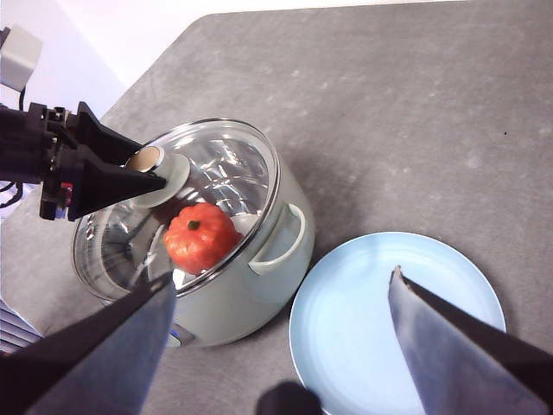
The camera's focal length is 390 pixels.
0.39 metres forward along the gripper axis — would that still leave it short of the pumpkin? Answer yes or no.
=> no
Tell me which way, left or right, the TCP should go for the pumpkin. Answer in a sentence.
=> To reach the pumpkin, the hand has to go left.
